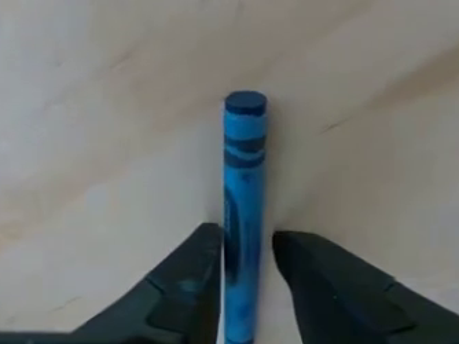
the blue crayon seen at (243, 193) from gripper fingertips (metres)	0.024
